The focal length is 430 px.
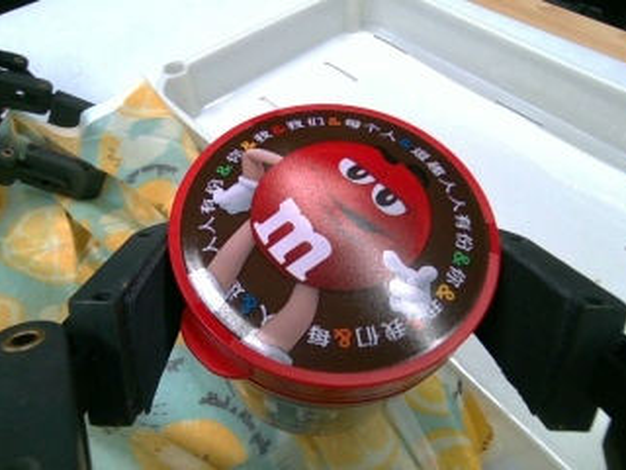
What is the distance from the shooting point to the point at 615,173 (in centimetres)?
26.1

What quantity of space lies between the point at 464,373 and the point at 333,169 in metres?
0.11

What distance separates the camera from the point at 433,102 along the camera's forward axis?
0.30 m

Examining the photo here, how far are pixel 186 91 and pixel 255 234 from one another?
22.9 cm

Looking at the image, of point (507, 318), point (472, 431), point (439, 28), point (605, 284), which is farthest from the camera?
point (439, 28)

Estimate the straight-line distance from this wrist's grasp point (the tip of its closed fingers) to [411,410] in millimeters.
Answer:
68

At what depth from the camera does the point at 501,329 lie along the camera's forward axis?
0.09m

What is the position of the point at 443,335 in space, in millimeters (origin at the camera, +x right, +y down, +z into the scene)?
(22, 17, 74)

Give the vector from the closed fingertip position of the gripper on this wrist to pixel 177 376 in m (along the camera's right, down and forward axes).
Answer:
(-0.064, 0.058, 0.078)

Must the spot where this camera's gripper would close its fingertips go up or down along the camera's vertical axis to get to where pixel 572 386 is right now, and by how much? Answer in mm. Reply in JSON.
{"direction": "down", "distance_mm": 19}

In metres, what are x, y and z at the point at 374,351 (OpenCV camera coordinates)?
(0.010, 0.020, 0.073)

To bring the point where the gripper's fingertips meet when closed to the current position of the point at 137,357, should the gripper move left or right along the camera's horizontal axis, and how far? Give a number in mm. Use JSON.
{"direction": "left", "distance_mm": 31}

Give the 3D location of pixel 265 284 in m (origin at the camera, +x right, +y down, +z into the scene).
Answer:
(-0.009, 0.009, 0.078)

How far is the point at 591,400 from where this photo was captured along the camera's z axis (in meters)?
0.07

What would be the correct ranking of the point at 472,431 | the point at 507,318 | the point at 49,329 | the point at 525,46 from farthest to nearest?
the point at 525,46, the point at 472,431, the point at 507,318, the point at 49,329

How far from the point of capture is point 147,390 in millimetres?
74

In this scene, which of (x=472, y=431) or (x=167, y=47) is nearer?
(x=472, y=431)

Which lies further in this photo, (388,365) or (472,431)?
(472,431)

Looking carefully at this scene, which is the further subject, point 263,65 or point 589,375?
point 263,65

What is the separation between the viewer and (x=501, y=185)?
0.26 metres

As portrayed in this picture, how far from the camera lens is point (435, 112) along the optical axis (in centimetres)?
29.4

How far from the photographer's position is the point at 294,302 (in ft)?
0.25

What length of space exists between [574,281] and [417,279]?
2.6 centimetres

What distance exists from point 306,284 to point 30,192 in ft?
0.71

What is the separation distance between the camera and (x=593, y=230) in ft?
0.78

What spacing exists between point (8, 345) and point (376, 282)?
0.195 feet
